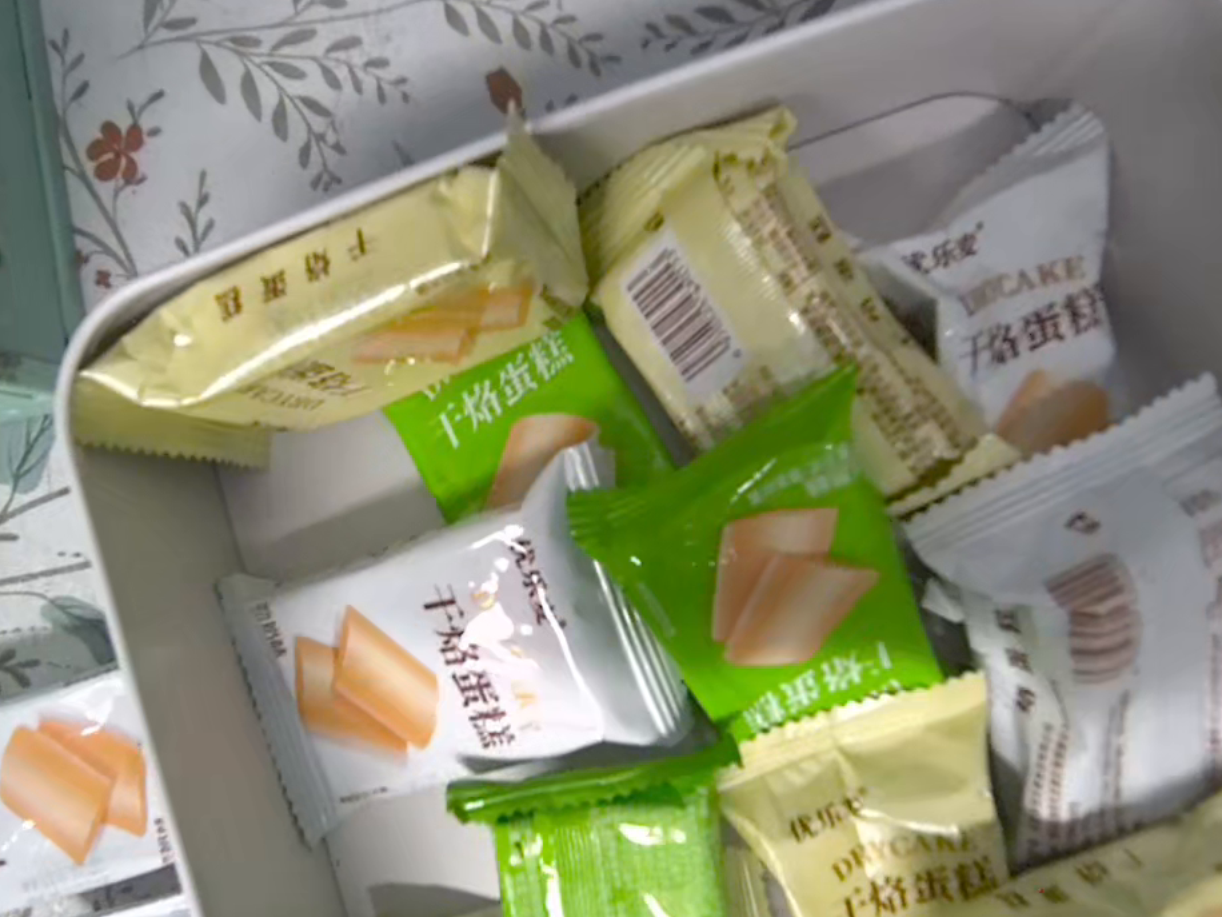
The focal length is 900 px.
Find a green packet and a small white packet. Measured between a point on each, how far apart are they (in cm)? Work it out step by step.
Green packet: at (754, 547), depth ~ 15.0 cm
Small white packet: at (1082, 554), depth ~ 14.9 cm
Difference across the image ~ 5.4 cm
Depth difference = 15.0 - 14.9 = 0.1 cm
Straight-line distance = sqrt(difference across the image**2 + depth difference**2) = sqrt(5.4**2 + 0.1**2) = 5.4 cm
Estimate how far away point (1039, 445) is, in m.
0.16
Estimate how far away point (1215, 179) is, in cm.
13.7
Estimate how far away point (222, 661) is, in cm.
17.3
